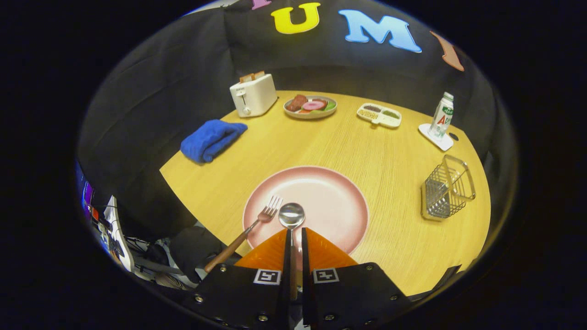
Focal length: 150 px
| lens-to-plate near column 321, row 192 distance (cm) | 26.8 |
| est. distance the spoon near column 291, row 215 to the plate near column 321, row 192 (cm) | 7.4 |
| the spot at column 280, row 64 or the spoon near column 291, row 215 in front | spoon near column 291, row 215 |
| the spot at column 171, row 203 depth estimate (cm) | 60.5 |
